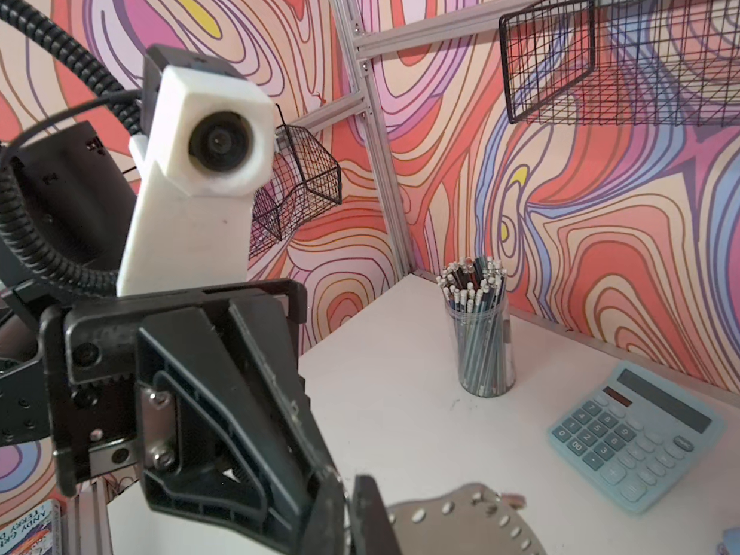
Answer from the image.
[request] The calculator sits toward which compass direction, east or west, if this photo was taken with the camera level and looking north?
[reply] east
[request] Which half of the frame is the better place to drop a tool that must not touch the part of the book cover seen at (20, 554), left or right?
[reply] right
